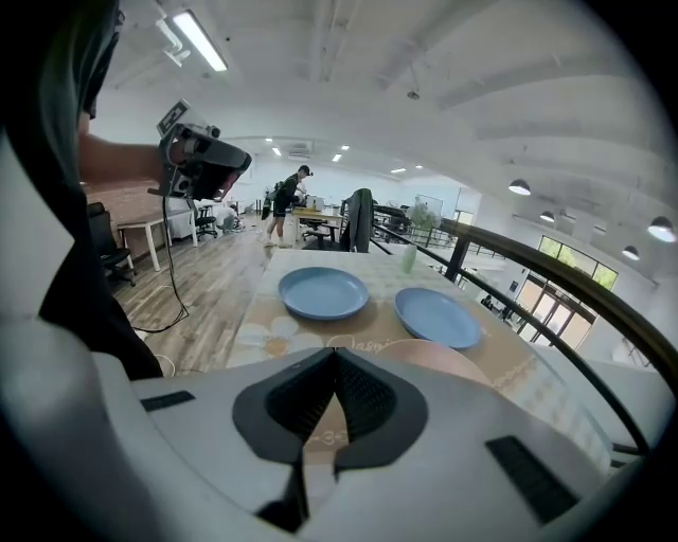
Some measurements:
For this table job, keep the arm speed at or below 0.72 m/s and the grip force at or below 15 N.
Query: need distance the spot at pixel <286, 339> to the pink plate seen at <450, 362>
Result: Approximately 1.1 ft
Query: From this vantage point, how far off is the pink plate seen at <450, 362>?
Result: Approximately 0.8 ft
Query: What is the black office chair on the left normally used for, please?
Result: It is normally used for sitting on, for example while working at a desk.
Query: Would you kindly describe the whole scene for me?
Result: A gripper is held over a table with a patterned cloth, where some plates are laid out beside a dark railing. Behind it is a bright, open room with a wooden floor, desks and chairs, and a person standing further back. Another person is partly visible close by on the left, with a dark device near their hand.
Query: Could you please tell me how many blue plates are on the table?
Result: There are two blue plates on the table.
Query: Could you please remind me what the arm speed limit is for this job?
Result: 0.72 m/s
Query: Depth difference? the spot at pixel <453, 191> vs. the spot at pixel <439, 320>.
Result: Approximately 13.2 ft
